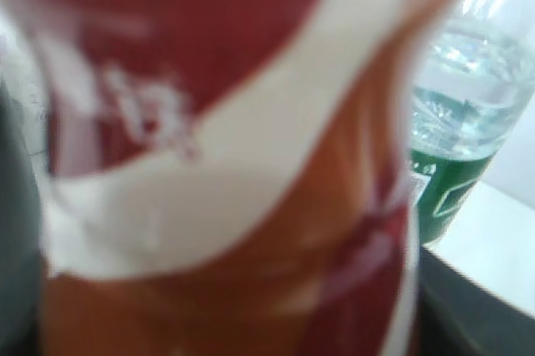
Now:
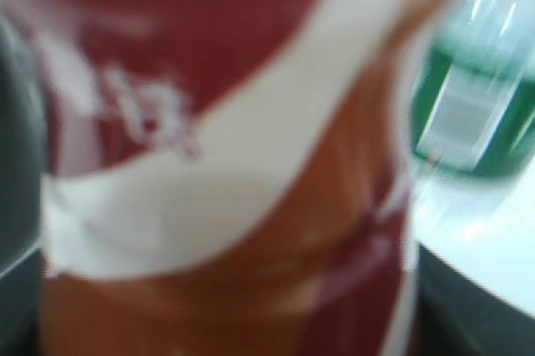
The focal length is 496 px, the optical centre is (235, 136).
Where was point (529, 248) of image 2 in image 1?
[487, 265]
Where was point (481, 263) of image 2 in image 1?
hidden
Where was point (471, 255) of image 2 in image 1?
hidden
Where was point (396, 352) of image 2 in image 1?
on the gripper
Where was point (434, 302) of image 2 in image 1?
on the gripper
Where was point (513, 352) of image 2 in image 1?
on the gripper
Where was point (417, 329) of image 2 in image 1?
on the gripper
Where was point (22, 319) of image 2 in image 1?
on the gripper
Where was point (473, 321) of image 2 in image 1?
on the gripper
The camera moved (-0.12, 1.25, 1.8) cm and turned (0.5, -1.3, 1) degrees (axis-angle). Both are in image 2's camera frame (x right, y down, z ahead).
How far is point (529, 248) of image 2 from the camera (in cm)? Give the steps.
Same point in image 1: (487, 265)
Lens distortion: small
With the camera's turn undone = (487, 265) rotated by (-0.5, 1.3, -1) degrees = (504, 267)
Shift in x = 504 - 529 = -25 px
Pixels from centre = 504 - 235 = 269 px
Depth = (focal length · move right - pixels from centre · move ahead) / shift = (496 · (-0.12) - 269 · 1.8) / (-25) = (-59.52 - 484.2) / (-25) = -543.72 / (-25) = 21.7 cm
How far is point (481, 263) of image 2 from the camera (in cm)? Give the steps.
Same point in image 1: hidden, so can't triangulate
Estimated depth ≈ 21.1 cm
